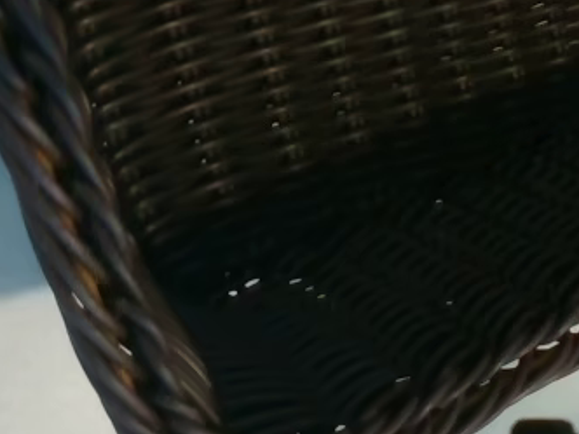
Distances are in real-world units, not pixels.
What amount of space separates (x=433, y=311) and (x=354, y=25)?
0.092 meters

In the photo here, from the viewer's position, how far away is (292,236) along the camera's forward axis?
0.275m

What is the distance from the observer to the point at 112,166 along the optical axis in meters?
0.248

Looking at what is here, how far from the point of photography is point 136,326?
0.183 meters

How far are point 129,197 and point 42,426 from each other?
0.227 feet

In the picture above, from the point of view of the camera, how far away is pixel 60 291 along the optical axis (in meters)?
0.178

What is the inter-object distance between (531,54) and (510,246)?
0.080 m

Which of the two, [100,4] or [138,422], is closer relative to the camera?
[138,422]

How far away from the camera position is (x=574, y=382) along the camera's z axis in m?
0.333

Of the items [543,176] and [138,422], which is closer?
[138,422]

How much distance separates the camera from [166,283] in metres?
0.261

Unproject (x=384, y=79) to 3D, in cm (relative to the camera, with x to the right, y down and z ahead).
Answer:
(2.9, -4.3, 27.8)

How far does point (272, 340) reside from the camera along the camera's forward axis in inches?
9.38

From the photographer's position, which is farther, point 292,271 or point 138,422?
point 292,271

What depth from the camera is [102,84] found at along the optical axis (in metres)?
0.243

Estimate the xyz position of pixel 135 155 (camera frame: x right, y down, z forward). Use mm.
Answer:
(-41, -17, 251)

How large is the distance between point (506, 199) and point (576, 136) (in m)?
0.046

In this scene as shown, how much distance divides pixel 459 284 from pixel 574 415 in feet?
0.405

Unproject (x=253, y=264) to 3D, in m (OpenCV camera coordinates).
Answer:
(-0.010, 0.014, 0.271)

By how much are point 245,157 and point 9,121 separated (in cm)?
10.3

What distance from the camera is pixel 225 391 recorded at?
21.3 cm
